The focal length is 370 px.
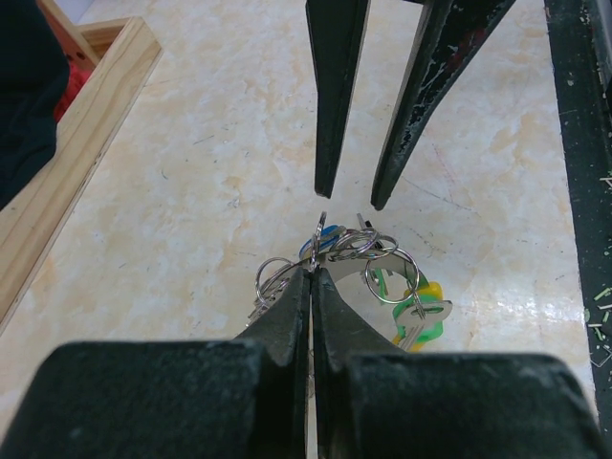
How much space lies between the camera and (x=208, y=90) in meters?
0.440

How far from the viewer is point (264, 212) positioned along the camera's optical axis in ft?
1.074

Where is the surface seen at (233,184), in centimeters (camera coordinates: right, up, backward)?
(-7.3, 4.3, -35.3)

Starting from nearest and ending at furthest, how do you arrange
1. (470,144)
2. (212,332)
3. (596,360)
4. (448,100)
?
1. (596,360)
2. (212,332)
3. (470,144)
4. (448,100)

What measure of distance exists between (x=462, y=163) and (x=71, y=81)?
0.433 meters

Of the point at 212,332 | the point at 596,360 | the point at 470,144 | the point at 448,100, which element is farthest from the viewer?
the point at 448,100

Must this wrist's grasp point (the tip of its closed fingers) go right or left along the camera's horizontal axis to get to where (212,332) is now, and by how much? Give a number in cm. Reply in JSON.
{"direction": "left", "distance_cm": 7.6}

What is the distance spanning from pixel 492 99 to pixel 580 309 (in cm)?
18.9

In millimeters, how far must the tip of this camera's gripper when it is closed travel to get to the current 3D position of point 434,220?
163

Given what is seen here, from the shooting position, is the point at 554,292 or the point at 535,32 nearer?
the point at 554,292

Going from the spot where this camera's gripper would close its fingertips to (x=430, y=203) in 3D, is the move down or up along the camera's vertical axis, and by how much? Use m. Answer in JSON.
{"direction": "up", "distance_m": 0.040}

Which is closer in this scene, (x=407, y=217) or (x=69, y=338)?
(x=407, y=217)

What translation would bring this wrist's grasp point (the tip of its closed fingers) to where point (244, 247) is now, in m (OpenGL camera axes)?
(-0.057, 0.005, -0.165)

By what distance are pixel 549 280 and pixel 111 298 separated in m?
0.341

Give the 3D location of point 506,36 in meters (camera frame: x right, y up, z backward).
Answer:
(0.188, 0.186, -0.356)

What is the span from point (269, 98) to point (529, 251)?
0.292 metres

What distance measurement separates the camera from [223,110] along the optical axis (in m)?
0.413

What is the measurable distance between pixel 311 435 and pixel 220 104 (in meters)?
0.392

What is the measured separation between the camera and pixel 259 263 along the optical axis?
303mm

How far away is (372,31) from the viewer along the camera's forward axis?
0.415 meters

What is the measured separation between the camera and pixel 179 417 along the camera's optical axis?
0.100 ft

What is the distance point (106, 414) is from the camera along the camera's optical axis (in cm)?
3.1

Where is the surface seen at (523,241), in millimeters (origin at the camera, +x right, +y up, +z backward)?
(147, -8, -256)

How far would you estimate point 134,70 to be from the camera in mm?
467

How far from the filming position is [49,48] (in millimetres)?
379

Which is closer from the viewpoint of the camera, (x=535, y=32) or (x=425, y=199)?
(x=425, y=199)

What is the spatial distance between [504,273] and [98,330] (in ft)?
1.046
